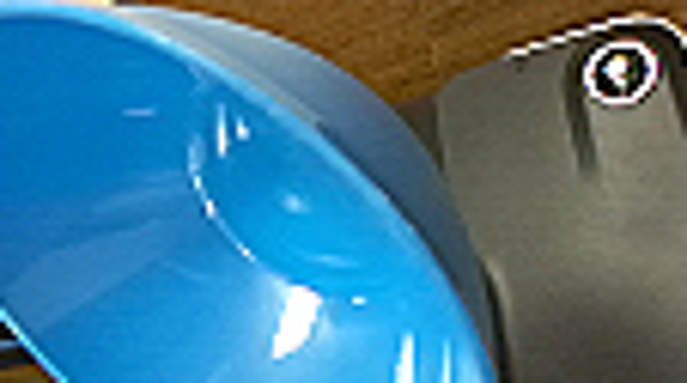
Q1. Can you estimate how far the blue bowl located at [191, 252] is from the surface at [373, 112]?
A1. roughly 0.110 m

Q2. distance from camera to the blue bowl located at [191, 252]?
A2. roughly 0.208 m

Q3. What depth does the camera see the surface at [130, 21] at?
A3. roughly 0.111 m

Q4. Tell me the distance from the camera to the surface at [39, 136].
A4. roughly 0.174 m

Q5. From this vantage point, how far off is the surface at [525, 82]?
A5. roughly 0.493 m

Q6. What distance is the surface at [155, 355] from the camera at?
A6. roughly 0.198 m

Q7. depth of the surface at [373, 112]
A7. roughly 0.127 m

